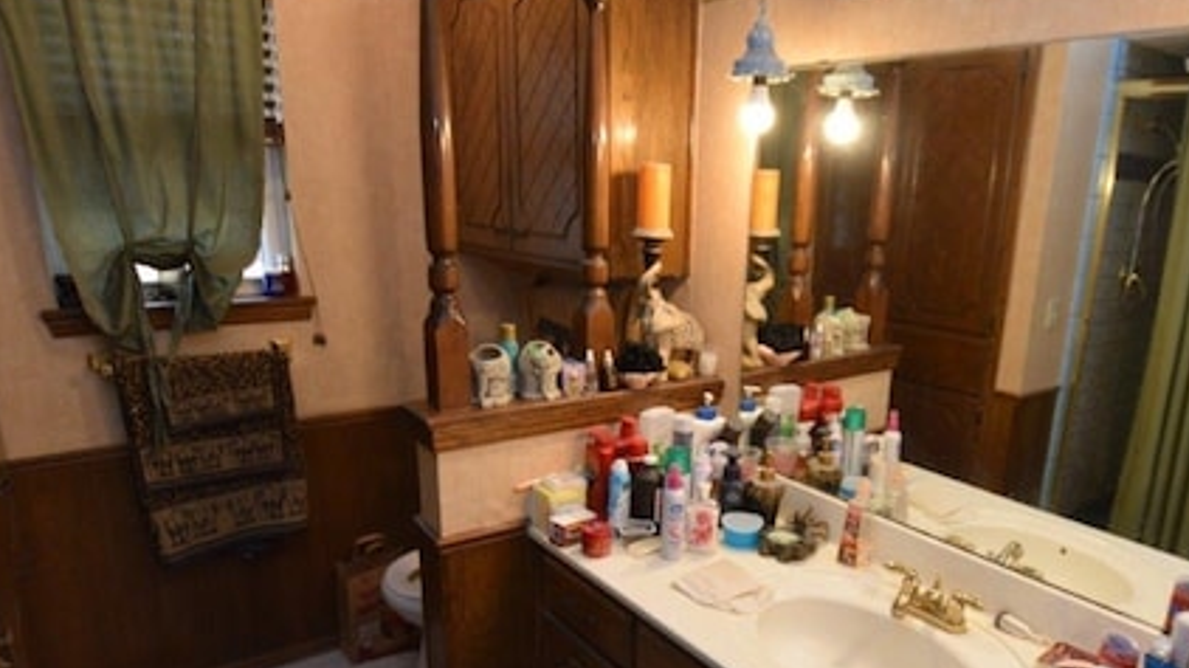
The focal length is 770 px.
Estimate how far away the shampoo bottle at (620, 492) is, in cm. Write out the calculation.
Edge pixels: (620, 458), (617, 536)
Actual span ≈ 18.0 cm
Span in the image = √((620 − 617)² + (536 − 458)²) = 78 px
Depth = focal length × actual span ÷ span in the image = 770 × 18.0 ÷ 78 = 177.7 cm
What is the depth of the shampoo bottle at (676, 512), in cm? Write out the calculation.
Edge pixels: (677, 465), (671, 560)
Actual span ≈ 21.1 cm
Span in the image = √((677 − 671)² + (560 − 465)²) = 95 px
Depth = focal length × actual span ÷ span in the image = 770 × 21.1 ÷ 95 = 171.0 cm
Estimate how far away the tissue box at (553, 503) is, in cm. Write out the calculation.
Edge pixels: (524, 506), (587, 506)
Actual span ≈ 14.9 cm
Span in the image = 587 − 524 = 63 px
Depth = focal length × actual span ÷ span in the image = 770 × 14.9 ÷ 63 = 182.1 cm
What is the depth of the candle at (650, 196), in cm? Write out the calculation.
Edge pixels: (653, 161), (652, 240)
Actual span ≈ 19.4 cm
Span in the image = √((653 − 652)² + (240 − 161)²) = 79 px
Depth = focal length × actual span ÷ span in the image = 770 × 19.4 ÷ 79 = 189.1 cm
